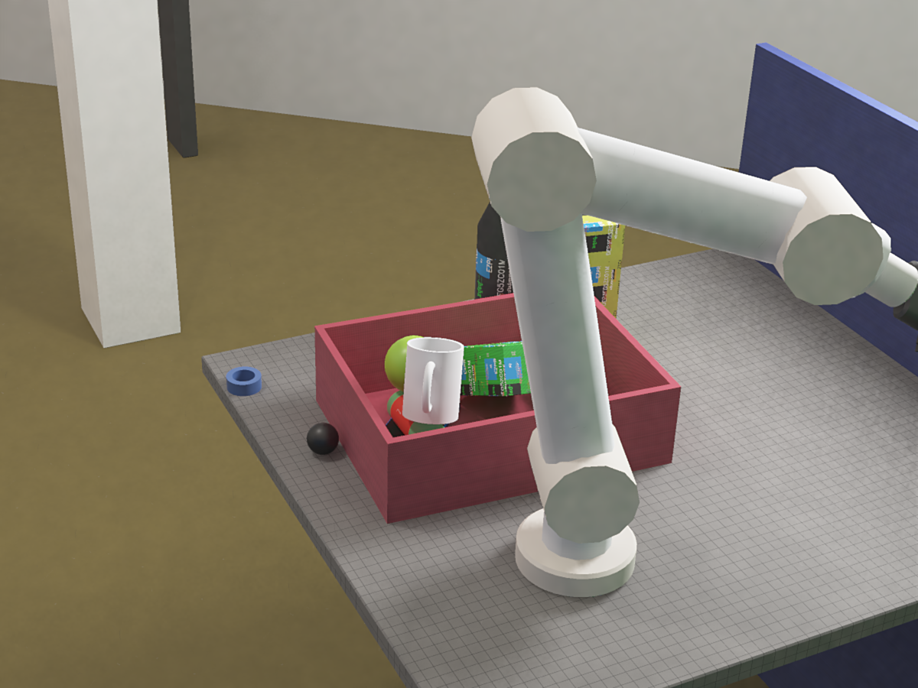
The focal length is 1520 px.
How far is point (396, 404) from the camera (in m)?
2.02
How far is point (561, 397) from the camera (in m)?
1.66
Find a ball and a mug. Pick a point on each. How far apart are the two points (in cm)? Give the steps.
Ball: at (322, 438), depth ≈ 197.9 cm
Mug: at (432, 381), depth ≈ 191.4 cm
Difference across the image ≈ 16.4 cm
Depth difference = 197.9 - 191.4 = 6.5 cm
Distance = √(difference across the image² + depth difference²) = √(16.4² + 6.5²) = 17.6 cm
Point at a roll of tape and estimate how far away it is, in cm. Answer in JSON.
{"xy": [243, 381], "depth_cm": 215.8}
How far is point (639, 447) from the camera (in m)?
1.98
